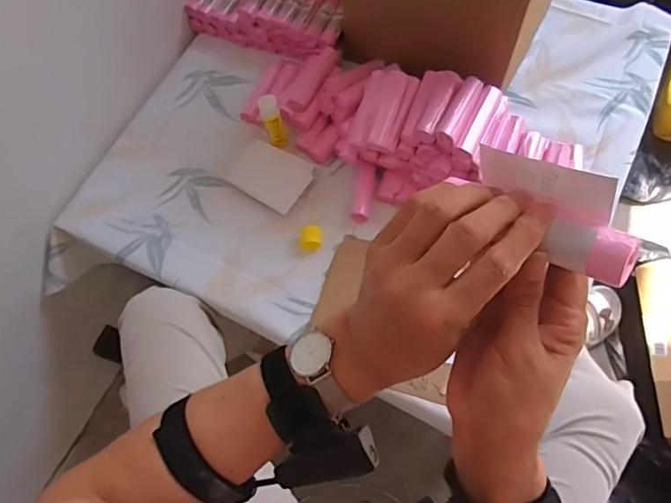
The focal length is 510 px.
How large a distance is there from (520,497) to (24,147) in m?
0.74

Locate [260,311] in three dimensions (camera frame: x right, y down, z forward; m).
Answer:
(-0.105, 0.085, 0.725)

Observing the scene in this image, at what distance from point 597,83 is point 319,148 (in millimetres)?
492

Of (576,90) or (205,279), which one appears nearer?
(205,279)

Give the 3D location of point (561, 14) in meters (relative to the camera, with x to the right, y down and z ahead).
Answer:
(0.416, -0.436, 0.914)

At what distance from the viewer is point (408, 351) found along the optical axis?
0.30m

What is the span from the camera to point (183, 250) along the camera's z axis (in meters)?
0.79

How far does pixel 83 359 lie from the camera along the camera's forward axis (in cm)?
103.1

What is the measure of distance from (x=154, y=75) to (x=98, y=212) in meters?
0.26

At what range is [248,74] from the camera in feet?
2.92

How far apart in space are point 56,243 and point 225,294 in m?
0.29

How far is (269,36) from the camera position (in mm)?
873

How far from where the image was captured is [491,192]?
289mm

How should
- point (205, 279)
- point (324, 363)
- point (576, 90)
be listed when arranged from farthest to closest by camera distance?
point (576, 90) → point (205, 279) → point (324, 363)

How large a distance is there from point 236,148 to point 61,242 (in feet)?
1.02

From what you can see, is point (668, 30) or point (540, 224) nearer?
point (540, 224)

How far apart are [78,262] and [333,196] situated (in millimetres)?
426

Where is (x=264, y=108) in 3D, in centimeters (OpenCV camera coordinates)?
(-10.6, -21.3, 76.7)

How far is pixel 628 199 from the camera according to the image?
1286 mm

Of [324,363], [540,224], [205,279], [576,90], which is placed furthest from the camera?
[576,90]

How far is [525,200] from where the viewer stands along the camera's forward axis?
0.30 m

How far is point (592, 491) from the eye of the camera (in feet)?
1.98

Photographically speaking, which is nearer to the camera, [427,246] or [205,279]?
[427,246]
